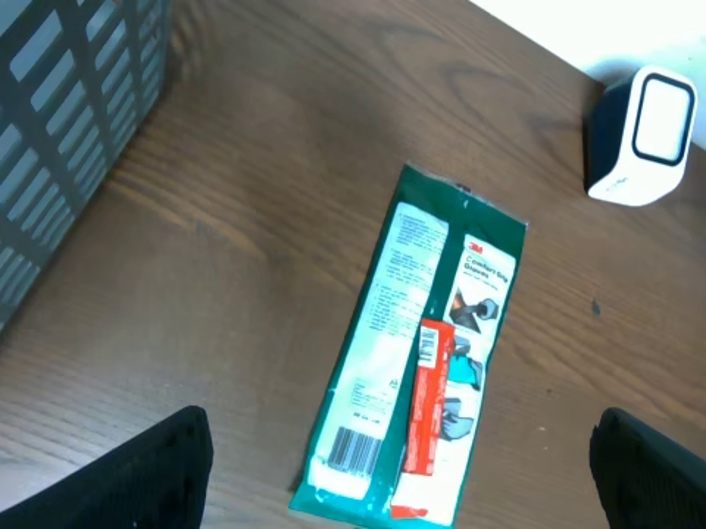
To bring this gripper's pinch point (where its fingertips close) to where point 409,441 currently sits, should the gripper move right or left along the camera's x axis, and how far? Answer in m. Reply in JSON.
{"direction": "right", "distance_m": 0.037}

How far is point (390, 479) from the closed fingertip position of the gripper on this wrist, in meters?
0.31

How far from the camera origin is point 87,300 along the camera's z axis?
0.35m

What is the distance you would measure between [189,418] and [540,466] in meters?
0.42

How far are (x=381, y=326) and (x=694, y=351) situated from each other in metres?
0.38

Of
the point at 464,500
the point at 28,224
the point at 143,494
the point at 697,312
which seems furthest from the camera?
the point at 697,312

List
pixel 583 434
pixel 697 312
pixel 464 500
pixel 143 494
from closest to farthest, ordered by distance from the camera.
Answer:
pixel 143 494 < pixel 464 500 < pixel 583 434 < pixel 697 312

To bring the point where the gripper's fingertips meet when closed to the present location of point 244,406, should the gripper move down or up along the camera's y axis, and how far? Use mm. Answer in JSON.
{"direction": "down", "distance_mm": 72}

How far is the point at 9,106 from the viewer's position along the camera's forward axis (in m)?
0.20

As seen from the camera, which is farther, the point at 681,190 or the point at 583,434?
the point at 681,190

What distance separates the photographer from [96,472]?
70 mm

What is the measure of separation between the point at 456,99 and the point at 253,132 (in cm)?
20.5

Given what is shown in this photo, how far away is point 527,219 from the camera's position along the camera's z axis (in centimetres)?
46.9

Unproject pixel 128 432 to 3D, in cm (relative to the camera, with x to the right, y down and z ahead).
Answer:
(-15.3, 11.6, 34.1)

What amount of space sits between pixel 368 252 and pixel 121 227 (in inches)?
7.48

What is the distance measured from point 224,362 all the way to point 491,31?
43.0 centimetres

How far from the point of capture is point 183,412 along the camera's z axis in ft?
0.30

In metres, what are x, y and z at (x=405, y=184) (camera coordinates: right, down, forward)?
(0.049, -0.073, 0.435)

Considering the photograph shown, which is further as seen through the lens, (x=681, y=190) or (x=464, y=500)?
(x=681, y=190)

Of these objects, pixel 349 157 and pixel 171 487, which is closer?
pixel 171 487

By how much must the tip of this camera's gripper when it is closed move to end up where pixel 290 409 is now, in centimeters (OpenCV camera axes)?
(-5.5, 7.7, 27.8)

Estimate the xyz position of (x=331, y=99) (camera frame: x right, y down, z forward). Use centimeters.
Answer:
(-1.8, -14.9, 43.3)

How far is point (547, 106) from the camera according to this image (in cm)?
50.5

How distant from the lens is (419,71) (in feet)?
1.53

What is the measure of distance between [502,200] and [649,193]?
0.16 meters

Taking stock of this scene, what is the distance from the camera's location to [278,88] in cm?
42.1

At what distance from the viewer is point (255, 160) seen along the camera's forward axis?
0.40 meters
